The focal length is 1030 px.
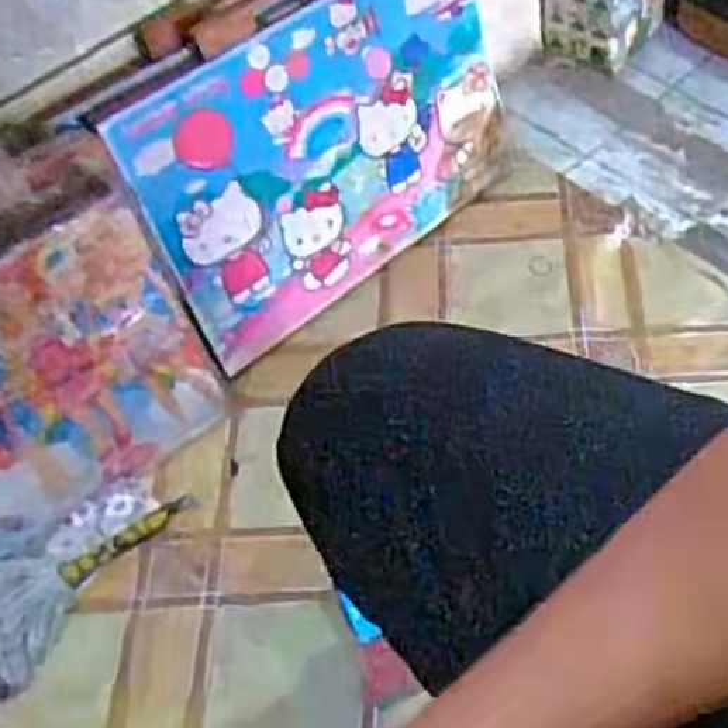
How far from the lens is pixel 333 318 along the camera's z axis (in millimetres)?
1313

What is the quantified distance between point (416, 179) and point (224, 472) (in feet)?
1.416

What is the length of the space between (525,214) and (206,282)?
45.6 cm

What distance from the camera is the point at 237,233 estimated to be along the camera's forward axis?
1180mm

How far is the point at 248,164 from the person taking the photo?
45.34 inches

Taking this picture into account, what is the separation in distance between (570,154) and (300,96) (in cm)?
44.3

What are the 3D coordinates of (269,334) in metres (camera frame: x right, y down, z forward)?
(-0.107, -0.037, 1.251)

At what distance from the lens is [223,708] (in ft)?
3.439

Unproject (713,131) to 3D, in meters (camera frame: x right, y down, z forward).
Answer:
(0.502, -0.336, 1.424)

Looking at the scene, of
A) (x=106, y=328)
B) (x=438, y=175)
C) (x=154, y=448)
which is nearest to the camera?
(x=106, y=328)

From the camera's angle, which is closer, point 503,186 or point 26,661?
point 26,661

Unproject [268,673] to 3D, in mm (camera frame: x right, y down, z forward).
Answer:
(-90, 303, 1065)

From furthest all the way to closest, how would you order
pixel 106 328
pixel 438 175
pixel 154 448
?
pixel 438 175 > pixel 154 448 > pixel 106 328

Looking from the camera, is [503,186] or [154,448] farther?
[503,186]

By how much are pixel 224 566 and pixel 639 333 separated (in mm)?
546

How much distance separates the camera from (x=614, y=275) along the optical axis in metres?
1.272

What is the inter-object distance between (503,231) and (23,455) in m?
0.644

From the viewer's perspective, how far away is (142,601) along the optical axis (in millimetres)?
1106

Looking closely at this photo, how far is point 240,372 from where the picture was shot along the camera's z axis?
4.063ft

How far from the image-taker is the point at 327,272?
4.192 ft

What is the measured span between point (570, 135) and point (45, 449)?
2.633ft

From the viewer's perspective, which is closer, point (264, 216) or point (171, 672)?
point (171, 672)

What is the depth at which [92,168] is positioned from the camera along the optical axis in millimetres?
1027
